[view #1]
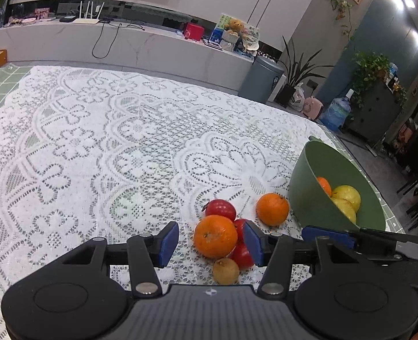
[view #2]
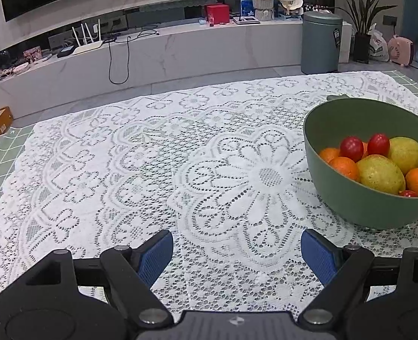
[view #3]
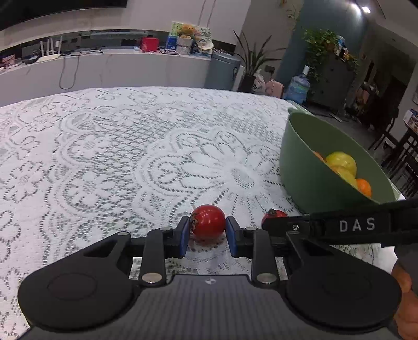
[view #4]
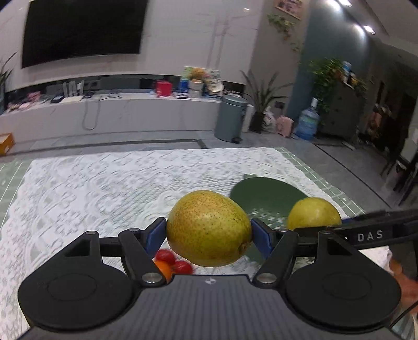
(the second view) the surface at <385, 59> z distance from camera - 181.5 cm
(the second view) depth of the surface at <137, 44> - 155.7 cm
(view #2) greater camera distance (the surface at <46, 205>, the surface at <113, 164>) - the surface at <113, 164>
